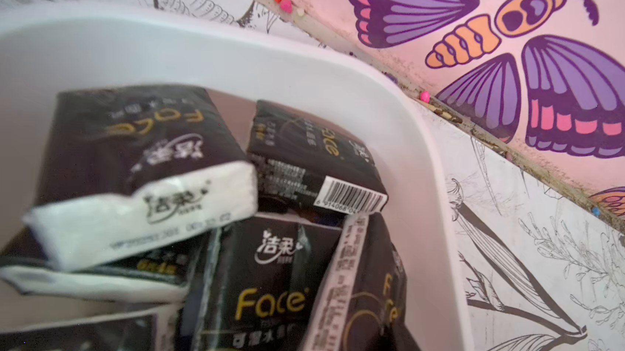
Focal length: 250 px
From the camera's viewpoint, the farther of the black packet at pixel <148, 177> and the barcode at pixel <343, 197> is the barcode.
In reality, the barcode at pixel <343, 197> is 1.3 centimeters wide.
